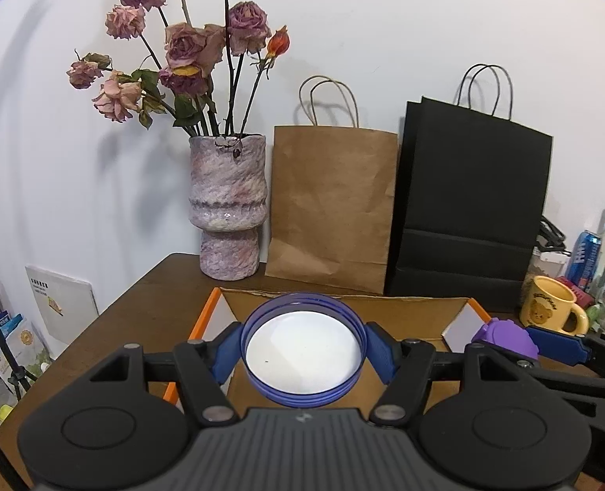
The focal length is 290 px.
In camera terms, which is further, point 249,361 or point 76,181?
point 76,181

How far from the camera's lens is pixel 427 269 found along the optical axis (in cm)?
43.9

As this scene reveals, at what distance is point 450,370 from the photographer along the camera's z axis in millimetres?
89

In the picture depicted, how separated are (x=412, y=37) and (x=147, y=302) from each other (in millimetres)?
644

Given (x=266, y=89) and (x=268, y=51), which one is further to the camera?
(x=266, y=89)

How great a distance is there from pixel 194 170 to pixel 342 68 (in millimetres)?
310

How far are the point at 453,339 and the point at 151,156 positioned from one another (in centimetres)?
65.2

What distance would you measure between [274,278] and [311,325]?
36.6 centimetres

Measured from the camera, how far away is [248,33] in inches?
10.98

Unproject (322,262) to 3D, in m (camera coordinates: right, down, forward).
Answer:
(0.034, 0.029, 0.498)

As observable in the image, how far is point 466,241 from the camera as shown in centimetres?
41.5

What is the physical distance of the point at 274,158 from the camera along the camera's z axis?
0.491m

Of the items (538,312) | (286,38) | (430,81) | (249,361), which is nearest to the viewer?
(249,361)

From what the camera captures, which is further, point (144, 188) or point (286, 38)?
point (144, 188)

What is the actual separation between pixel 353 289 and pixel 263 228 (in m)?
0.201

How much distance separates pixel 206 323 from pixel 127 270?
1.728 ft

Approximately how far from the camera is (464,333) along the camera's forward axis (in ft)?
1.081

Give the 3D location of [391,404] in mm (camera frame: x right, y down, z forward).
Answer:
(22, 39, 62)

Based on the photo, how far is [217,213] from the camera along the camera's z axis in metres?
0.438

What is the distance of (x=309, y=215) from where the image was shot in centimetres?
48.8

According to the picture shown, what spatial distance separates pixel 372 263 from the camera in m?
0.483

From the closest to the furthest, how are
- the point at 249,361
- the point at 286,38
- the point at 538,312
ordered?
1. the point at 249,361
2. the point at 286,38
3. the point at 538,312

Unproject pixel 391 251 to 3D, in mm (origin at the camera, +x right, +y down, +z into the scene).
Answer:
(152, 10, 488)
